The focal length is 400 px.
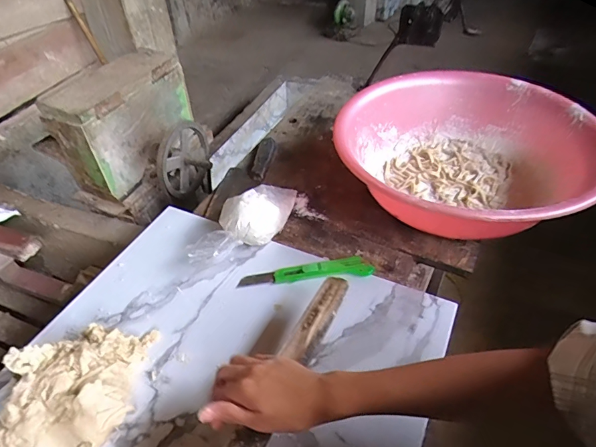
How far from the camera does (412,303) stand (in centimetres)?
55.1

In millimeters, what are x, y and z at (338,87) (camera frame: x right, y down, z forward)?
(102, -341, 1015)

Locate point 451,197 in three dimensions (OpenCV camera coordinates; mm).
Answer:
(263, -44, 691)

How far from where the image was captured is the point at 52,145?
965 millimetres

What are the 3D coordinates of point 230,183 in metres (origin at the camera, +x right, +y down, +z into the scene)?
(-0.126, -0.074, 0.756)

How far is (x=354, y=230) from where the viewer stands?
2.184 feet

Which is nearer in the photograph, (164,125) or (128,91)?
(128,91)

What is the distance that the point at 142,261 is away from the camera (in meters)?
0.623

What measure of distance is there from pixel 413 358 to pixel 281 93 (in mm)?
2168

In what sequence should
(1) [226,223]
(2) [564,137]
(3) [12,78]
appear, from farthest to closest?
(3) [12,78] → (2) [564,137] → (1) [226,223]

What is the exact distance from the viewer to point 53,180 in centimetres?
167.4

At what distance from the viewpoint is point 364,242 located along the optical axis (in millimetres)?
648

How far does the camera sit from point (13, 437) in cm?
41.2

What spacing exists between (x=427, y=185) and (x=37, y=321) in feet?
3.227

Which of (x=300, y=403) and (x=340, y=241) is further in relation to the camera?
(x=340, y=241)

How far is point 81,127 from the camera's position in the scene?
85.4 cm

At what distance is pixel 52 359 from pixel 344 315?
0.352 m

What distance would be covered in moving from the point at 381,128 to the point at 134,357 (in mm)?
584

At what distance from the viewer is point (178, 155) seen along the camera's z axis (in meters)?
1.025

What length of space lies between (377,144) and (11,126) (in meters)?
1.371

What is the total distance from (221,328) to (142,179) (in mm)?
647

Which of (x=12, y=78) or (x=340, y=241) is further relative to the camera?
(x=12, y=78)

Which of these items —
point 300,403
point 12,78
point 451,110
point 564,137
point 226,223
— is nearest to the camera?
point 300,403
